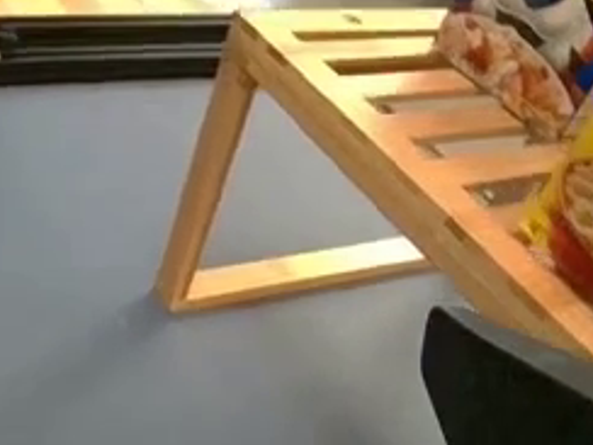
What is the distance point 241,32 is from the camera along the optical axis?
1.096 ft

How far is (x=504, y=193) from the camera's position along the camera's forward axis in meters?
0.281

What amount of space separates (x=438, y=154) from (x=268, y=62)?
0.077 m

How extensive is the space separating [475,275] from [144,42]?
1.435ft

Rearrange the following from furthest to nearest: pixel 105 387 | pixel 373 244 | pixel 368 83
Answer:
pixel 373 244, pixel 105 387, pixel 368 83

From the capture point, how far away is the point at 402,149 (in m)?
0.282

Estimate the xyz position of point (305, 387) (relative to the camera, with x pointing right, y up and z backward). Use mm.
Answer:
(3, -83, -411)

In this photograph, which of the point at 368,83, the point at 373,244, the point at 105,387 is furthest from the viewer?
the point at 373,244

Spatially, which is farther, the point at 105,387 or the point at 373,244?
the point at 373,244

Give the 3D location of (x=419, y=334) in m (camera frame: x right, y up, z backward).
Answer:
(0.066, -0.063, -0.476)

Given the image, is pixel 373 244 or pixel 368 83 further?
pixel 373 244

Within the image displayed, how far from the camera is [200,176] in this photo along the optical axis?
375 mm

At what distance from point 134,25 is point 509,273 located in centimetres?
45.8

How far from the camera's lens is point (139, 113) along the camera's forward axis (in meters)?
0.565

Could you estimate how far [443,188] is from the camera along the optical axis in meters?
0.269

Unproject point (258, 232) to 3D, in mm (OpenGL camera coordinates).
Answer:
(-25, -6, -499)

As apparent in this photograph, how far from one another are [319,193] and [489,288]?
1.036 feet

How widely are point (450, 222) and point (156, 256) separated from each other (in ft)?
0.751

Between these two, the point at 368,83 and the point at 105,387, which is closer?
the point at 368,83

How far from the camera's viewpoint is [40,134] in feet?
1.649

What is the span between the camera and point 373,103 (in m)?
0.309

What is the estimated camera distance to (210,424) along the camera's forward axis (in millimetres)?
371

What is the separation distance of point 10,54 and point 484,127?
0.354 meters
